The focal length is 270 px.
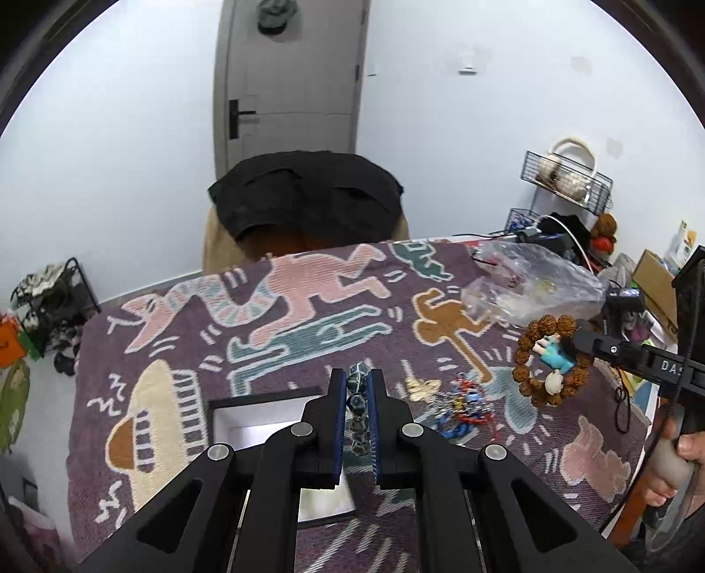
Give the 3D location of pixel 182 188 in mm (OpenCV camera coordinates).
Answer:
(-960, -655, 1181)

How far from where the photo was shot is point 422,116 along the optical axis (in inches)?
39.73

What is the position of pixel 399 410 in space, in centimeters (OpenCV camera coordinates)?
(1.6, 3.6, 8.9)

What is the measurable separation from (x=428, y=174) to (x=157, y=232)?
4.962 ft

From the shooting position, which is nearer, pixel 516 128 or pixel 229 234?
pixel 229 234

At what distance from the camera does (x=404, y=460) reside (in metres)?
0.068

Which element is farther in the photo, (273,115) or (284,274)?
(273,115)

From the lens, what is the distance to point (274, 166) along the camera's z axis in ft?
1.830

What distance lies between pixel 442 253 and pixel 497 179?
1.877 ft

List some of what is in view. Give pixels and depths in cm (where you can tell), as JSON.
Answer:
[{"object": "dark blue-grey bead bracelet", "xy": [357, 403]}, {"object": "black-draped chair", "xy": [308, 198], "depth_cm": 59.7}, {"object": "patterned tablecloth", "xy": [308, 326], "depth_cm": 36.2}]

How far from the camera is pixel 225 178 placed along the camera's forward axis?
0.541 m

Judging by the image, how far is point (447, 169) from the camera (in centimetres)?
101.6

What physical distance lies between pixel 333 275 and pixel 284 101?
1.358 m

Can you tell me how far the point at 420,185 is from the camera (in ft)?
3.896

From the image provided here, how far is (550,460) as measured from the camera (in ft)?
0.679

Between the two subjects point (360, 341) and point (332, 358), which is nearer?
point (332, 358)

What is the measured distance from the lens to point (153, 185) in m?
1.069

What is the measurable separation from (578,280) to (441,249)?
0.294m
